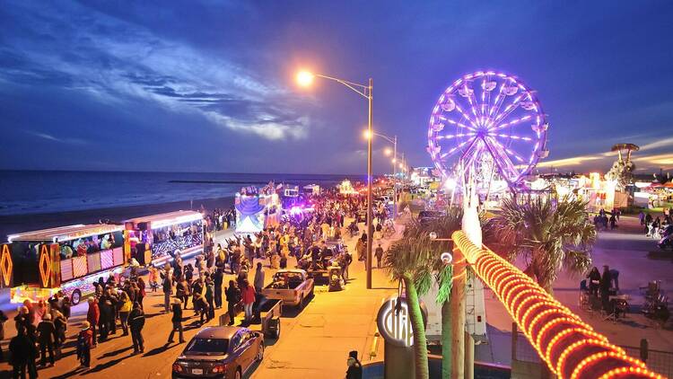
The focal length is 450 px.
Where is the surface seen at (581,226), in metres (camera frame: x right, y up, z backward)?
(4.50, -0.68, -8.33)

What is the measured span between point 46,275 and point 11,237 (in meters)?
2.00

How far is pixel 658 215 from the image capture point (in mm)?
47125

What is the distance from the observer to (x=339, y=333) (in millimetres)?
13117

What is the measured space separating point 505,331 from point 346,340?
14.4ft

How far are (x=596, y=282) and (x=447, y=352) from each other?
9726 mm

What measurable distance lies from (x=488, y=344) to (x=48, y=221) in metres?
55.0

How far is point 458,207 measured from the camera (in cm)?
810

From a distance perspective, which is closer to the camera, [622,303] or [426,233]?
[426,233]

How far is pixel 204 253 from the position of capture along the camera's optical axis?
25875 mm

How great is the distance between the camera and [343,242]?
2809 cm

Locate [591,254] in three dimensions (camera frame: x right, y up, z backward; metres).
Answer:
(14.18, -3.61, -25.16)

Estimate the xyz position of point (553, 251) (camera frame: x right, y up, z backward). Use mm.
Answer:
(3926, -1114, -8203)

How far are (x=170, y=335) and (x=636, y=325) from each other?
13.3 m

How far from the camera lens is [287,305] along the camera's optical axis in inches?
640

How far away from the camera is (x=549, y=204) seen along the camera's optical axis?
8617 millimetres

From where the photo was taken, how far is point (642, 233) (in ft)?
111

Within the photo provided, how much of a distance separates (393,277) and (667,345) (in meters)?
8.55

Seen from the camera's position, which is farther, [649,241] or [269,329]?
[649,241]

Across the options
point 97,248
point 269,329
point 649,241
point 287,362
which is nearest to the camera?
point 287,362

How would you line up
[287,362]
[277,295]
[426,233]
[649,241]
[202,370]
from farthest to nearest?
[649,241]
[277,295]
[287,362]
[202,370]
[426,233]

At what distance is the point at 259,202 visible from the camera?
102ft

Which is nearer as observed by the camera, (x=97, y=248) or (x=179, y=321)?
(x=179, y=321)
